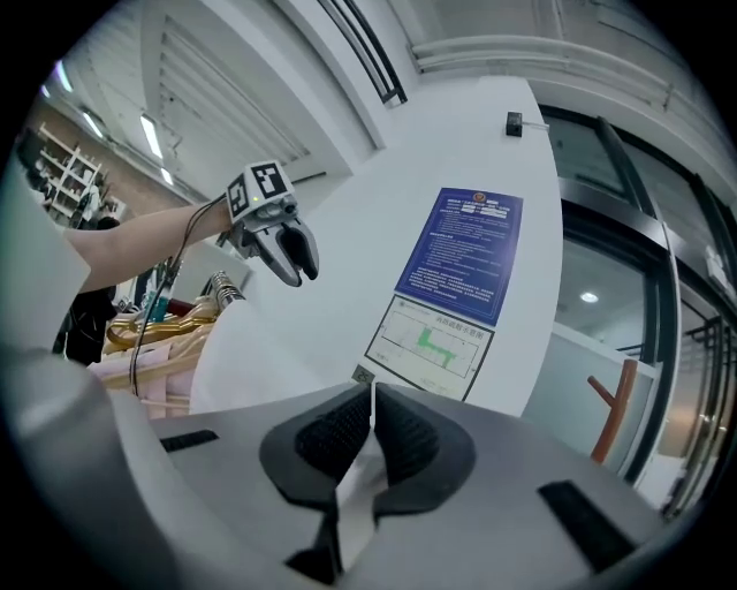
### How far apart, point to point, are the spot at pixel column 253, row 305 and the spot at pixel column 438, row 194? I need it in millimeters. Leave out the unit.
1128

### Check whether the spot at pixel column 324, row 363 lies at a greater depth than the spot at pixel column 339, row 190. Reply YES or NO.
NO.

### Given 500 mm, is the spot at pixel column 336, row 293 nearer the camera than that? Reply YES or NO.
NO.

